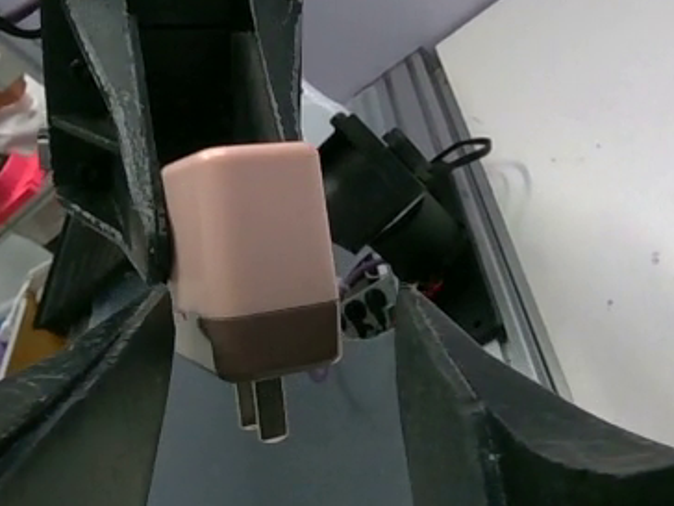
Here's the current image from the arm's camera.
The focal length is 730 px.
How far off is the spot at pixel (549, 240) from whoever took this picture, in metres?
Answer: around 0.541 metres
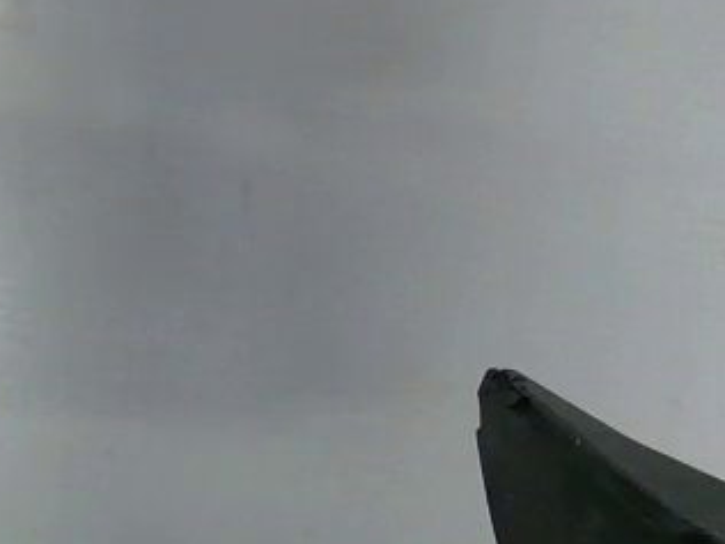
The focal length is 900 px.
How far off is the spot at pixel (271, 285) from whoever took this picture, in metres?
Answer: around 0.289 metres
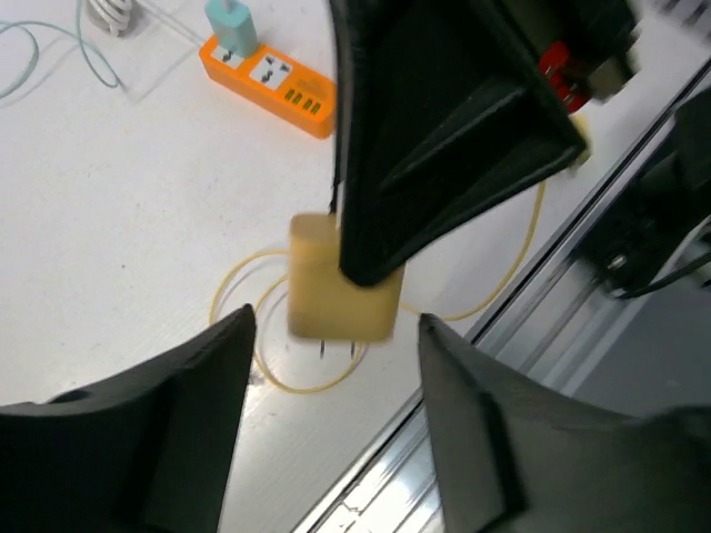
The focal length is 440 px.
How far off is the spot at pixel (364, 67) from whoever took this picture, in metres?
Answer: around 0.100 metres
